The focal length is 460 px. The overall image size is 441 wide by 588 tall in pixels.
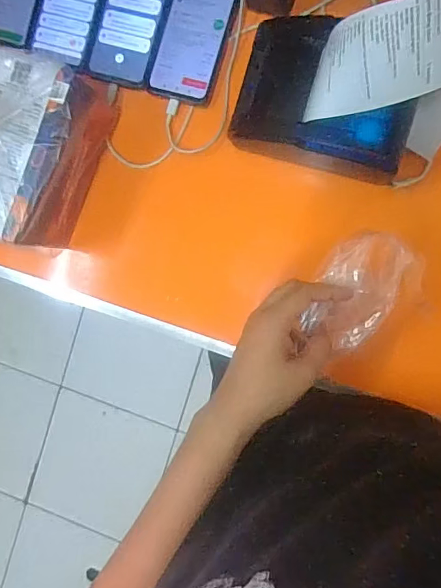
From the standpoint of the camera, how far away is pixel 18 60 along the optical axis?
0.424m

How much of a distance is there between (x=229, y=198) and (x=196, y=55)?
16.0 centimetres

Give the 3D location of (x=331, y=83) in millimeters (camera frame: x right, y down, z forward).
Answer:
(95, -181, 388)

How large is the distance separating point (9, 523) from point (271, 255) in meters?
1.634

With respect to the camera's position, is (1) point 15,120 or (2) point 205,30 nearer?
(1) point 15,120

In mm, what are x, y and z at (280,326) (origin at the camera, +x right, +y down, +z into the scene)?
(51, 28, 399)

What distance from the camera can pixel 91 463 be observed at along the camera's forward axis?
1.550m

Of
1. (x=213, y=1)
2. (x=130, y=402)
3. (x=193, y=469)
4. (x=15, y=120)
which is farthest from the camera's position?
(x=130, y=402)

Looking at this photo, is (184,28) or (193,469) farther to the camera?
(184,28)

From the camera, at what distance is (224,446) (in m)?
0.382

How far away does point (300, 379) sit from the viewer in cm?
39.7

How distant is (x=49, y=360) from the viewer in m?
1.626

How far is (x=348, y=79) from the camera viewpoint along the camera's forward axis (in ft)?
1.239

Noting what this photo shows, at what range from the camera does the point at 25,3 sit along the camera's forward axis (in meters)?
0.517

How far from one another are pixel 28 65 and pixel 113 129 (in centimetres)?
11.9

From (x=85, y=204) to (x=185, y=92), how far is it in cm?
17.2

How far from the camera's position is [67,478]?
1548mm

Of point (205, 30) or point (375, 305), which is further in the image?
point (205, 30)

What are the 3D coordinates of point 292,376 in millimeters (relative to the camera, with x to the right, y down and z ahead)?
(61, 69, 396)

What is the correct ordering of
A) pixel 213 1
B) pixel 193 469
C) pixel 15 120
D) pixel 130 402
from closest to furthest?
1. pixel 193 469
2. pixel 15 120
3. pixel 213 1
4. pixel 130 402

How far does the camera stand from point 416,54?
0.356 metres

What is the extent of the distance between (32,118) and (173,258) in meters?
0.215

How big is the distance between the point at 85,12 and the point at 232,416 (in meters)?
0.461
